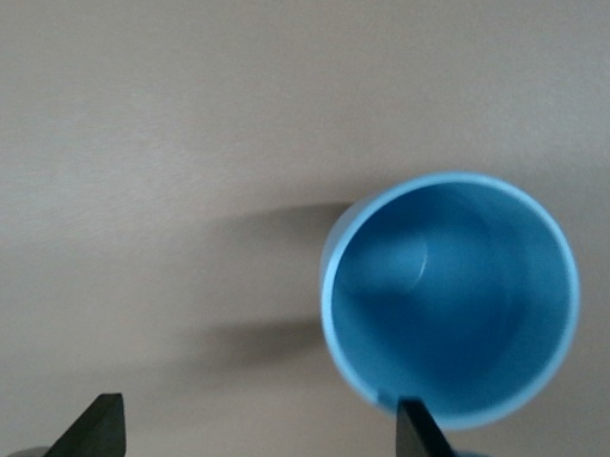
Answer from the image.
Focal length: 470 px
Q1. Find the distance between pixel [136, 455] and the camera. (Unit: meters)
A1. 0.244 m.

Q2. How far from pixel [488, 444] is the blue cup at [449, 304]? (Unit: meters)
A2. 0.098 m.

